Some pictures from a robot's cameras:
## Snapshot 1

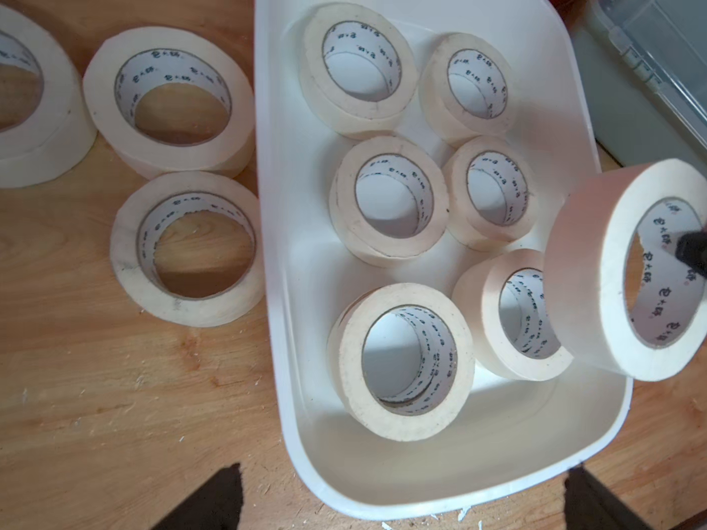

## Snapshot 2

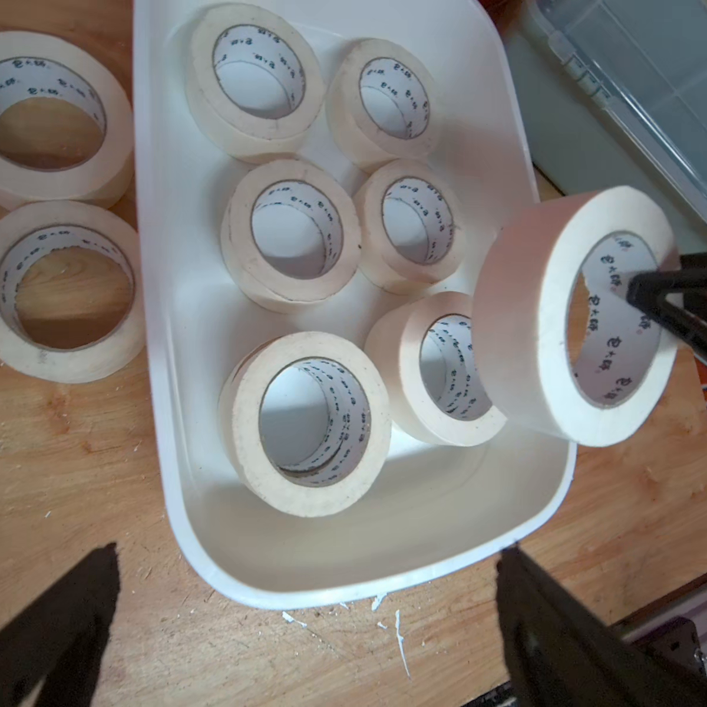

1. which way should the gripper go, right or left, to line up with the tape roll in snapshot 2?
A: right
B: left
B: left
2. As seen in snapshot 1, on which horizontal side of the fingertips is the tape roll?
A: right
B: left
B: left
